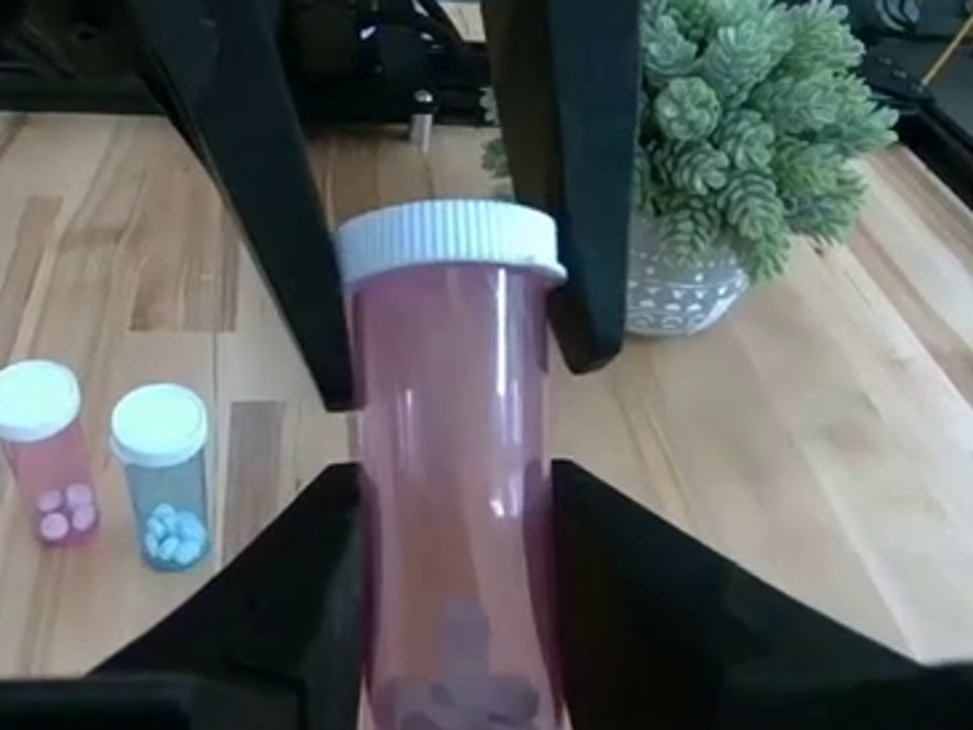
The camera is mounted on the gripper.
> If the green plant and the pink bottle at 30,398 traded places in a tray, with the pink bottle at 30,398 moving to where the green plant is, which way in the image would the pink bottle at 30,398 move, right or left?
Right
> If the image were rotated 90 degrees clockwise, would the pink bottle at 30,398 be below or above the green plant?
Above
